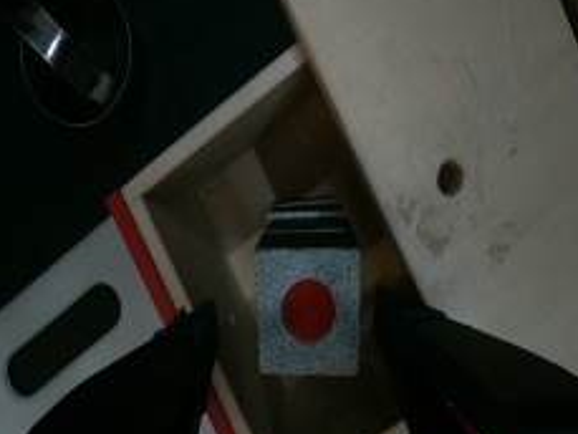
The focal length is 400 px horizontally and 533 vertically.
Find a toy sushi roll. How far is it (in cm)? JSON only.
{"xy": [309, 304], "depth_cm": 13.5}
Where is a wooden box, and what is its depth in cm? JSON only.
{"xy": [306, 160], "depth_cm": 25.3}
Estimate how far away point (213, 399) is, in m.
0.148
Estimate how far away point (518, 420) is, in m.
0.072
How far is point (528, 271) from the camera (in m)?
0.143
